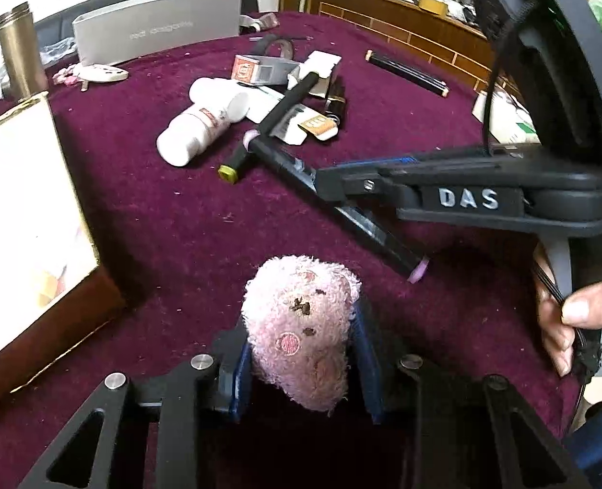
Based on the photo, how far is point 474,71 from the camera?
76.2 centimetres

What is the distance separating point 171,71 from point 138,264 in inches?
12.32

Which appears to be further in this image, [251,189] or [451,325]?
[251,189]

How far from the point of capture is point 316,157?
9.14 inches

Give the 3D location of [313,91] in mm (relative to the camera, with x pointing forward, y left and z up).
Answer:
(291, -13, 167)

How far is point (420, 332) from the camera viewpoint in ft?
0.494

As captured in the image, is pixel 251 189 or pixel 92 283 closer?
pixel 92 283

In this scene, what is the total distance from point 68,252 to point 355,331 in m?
0.176

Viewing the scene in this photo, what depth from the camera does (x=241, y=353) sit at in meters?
0.086

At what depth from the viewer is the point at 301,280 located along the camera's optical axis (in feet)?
0.339

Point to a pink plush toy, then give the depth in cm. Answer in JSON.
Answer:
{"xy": [303, 329], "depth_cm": 9.4}

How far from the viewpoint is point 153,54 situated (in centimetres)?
35.9

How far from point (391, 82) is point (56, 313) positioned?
1.475 ft

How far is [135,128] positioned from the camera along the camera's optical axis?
9.34 inches

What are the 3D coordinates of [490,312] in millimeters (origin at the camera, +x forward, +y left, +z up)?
(161, -125, -46)

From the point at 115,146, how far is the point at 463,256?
0.302 metres

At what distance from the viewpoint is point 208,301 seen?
0.149 m

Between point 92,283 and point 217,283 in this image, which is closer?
point 92,283

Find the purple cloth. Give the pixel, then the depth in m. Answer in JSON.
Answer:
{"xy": [187, 233], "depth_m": 0.173}
